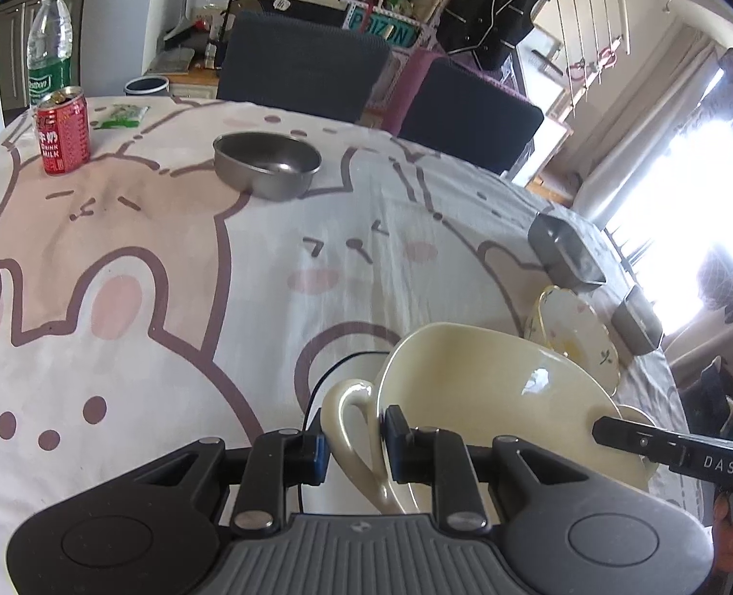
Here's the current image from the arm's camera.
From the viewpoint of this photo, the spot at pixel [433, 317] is 35.6 centimetres away.
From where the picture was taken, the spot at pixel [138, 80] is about 139.6 centimetres away.
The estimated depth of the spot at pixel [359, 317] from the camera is 32.0 centimetres.
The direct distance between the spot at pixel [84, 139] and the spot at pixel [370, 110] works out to 191.0 centimetres.
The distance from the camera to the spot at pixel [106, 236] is 27.1 centimetres.
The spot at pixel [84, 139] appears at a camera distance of 29.2 centimetres.
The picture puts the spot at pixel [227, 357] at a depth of 25.4 centimetres.
